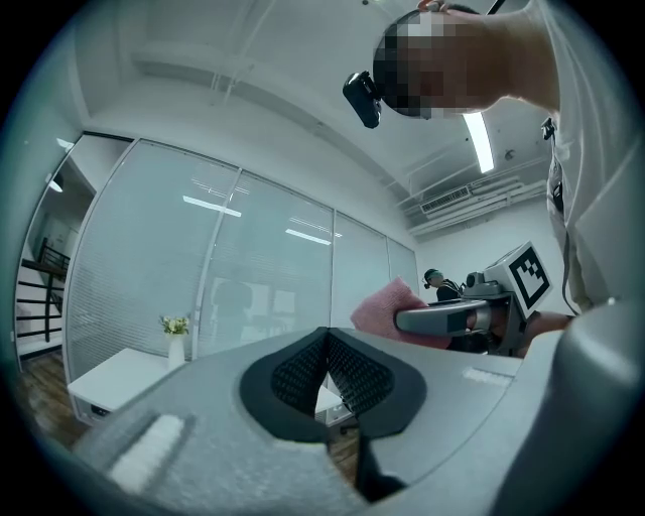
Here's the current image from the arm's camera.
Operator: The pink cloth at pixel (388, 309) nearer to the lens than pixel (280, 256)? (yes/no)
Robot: yes
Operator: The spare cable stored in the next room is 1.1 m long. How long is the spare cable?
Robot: 1.1 m
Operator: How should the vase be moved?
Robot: Grip it gently and keep it upright.
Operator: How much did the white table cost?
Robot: Can't tell from the photo.
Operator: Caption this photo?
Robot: A gripper's fisheye view of a person in a bright room with frosted glass panels.
